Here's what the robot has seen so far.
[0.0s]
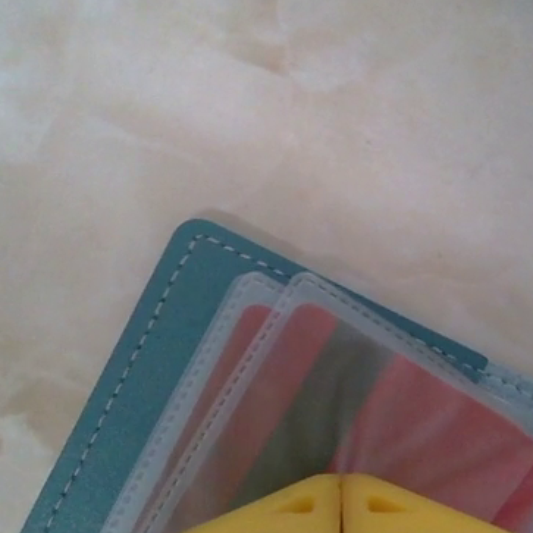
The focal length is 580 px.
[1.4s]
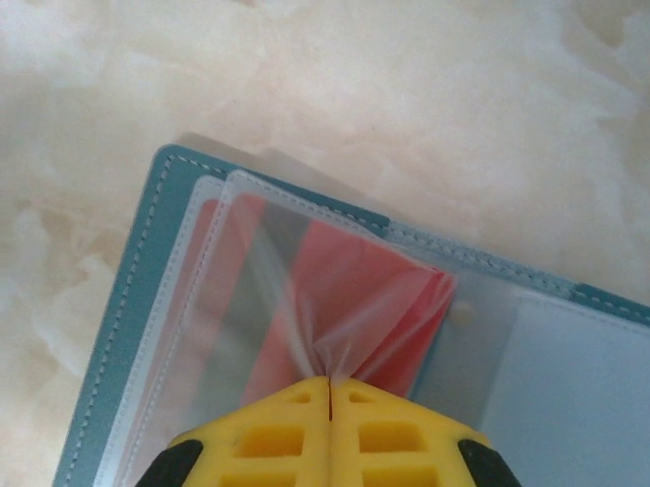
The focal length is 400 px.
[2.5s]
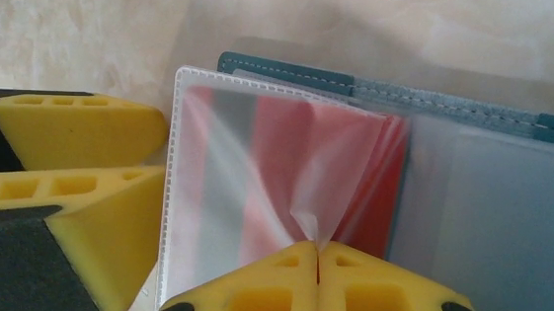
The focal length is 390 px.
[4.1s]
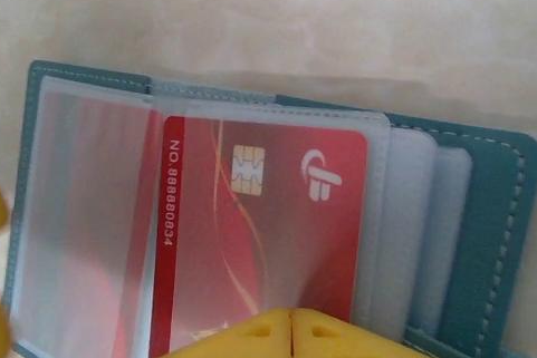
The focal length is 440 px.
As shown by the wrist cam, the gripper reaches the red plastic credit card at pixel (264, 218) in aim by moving up.
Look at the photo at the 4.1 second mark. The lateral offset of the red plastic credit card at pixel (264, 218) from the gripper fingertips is 0.2 inches left.
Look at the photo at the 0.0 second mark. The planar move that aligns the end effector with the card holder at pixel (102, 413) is 1.6 inches left and 0.4 inches up.
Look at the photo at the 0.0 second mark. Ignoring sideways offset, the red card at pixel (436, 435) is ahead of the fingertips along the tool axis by 0.3 inches.
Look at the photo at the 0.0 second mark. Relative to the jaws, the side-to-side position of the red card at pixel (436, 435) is 0.7 inches right.
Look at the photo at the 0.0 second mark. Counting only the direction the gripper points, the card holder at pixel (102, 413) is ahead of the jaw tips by 0.4 inches.
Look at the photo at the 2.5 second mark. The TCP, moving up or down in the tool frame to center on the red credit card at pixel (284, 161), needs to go 0.8 inches up.
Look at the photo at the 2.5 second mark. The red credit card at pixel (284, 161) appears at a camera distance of 3.7 inches.
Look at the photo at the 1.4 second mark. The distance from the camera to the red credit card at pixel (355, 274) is 3.8 inches.
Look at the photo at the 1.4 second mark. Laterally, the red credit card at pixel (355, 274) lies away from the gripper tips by 0.3 inches right.
